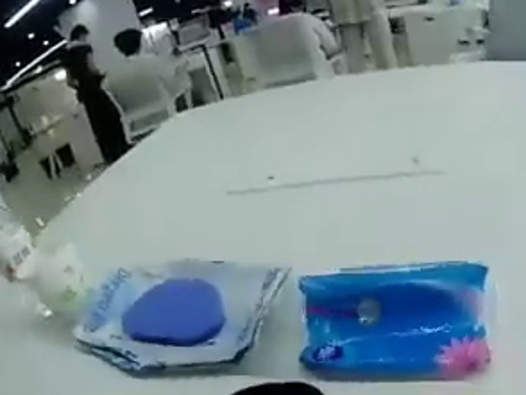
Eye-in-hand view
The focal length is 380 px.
Q1. Hey, how wide's the blue tissue pack at <407, 322> in mm? Format: JSON
A1. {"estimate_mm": 73}

Q2. So how far away from us is the blue tissue pack at <407, 322> in this picture in mm? Format: JSON
A2. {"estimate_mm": 245}

